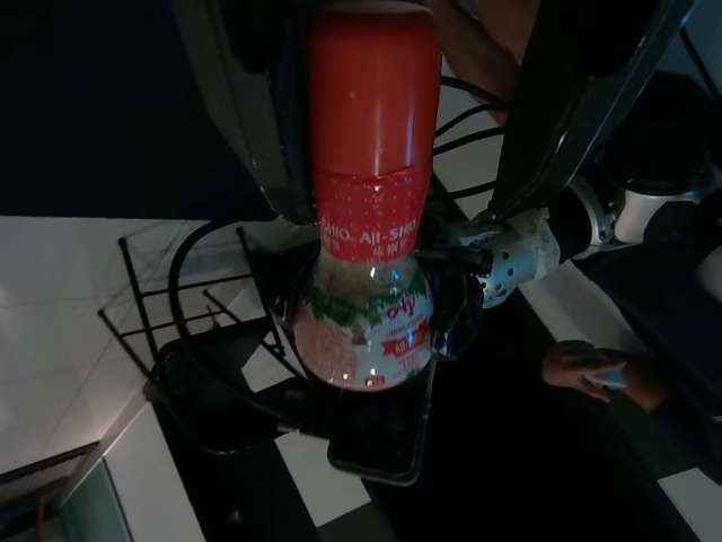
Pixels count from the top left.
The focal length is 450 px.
Check whether the camera can see a red cap. yes
distance the point at (580,79) and the point at (628,372)
I need it in mm. 1004mm
